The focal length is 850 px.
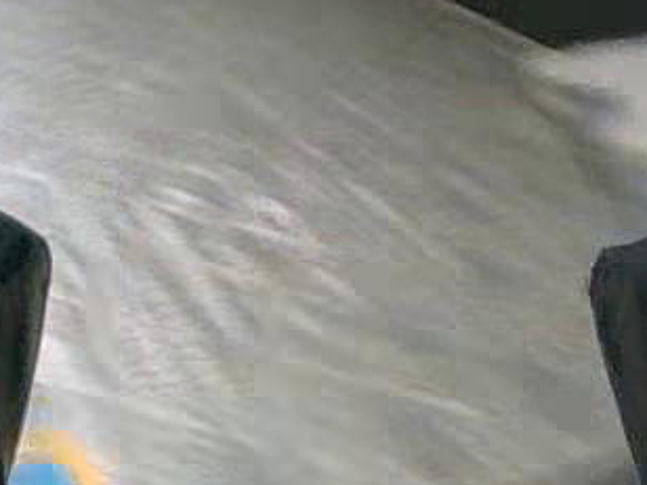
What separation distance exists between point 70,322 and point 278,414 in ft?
0.652

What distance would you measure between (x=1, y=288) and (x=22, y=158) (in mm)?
926

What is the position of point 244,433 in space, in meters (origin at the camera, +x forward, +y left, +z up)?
(0.652, 0.061, -0.145)

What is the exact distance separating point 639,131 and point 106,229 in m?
0.684

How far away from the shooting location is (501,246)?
3.161 ft

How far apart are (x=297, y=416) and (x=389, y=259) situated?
0.880ft

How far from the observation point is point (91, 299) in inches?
29.72

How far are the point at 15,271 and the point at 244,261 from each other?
76.3 centimetres

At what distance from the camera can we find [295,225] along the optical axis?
92.4 cm

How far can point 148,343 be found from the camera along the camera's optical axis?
2.357 ft

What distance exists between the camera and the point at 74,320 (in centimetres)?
72.5

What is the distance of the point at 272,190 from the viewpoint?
0.986 metres

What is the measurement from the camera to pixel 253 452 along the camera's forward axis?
63.7 centimetres

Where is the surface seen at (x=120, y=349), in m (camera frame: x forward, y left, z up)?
(0.704, 0.169, -0.089)

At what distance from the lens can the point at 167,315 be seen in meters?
0.754

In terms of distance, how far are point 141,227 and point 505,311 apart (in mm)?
372

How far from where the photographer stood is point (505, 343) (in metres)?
0.810

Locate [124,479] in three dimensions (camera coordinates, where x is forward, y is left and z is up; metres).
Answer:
(0.593, 0.139, -0.165)
